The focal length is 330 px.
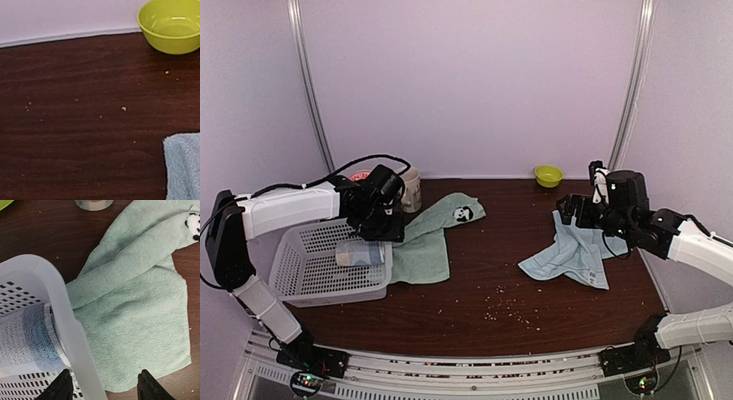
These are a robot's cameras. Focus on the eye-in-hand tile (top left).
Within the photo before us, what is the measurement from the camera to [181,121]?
0.397m

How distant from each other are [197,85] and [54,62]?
0.734 ft

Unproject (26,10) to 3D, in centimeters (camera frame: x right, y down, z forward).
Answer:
(-12.4, -15.7, 54.5)

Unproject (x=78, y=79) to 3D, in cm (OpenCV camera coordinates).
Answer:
(-3.1, -3.0, 47.8)

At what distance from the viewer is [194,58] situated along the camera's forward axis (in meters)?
0.467

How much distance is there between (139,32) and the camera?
0.531 metres

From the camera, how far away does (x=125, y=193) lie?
0.345 m

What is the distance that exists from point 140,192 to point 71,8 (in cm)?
33.2

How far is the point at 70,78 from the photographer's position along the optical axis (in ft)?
1.584

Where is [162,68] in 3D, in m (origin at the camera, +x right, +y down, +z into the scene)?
(0.090, -0.046, 0.465)

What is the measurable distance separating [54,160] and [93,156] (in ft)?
0.157

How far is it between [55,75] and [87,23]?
0.125 meters

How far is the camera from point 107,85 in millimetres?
460

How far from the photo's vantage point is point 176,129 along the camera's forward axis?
391 mm

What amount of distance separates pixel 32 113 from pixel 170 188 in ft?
0.727

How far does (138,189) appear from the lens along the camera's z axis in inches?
13.63

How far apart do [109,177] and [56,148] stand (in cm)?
8.1

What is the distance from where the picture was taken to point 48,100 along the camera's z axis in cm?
46.0
